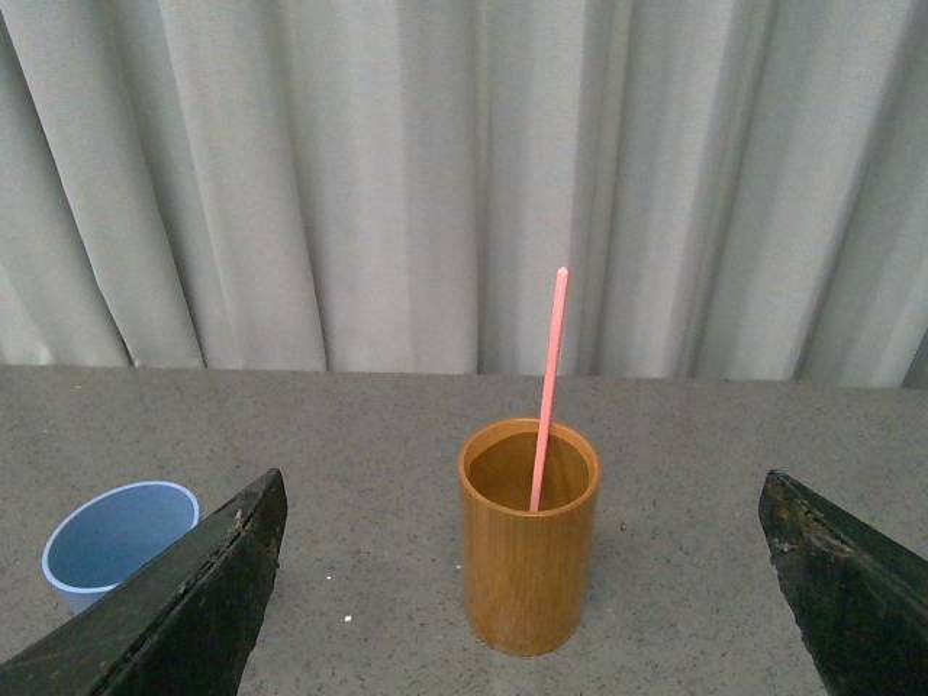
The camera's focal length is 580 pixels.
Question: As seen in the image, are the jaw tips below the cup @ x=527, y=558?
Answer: No.

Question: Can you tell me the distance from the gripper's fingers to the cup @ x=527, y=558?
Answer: About 9 inches.

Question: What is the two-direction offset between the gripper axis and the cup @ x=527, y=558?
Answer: Right 1 inch, down 7 inches.

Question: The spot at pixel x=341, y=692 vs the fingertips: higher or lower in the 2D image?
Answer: In the 2D image, the spot at pixel x=341, y=692 appears lower than the fingertips.

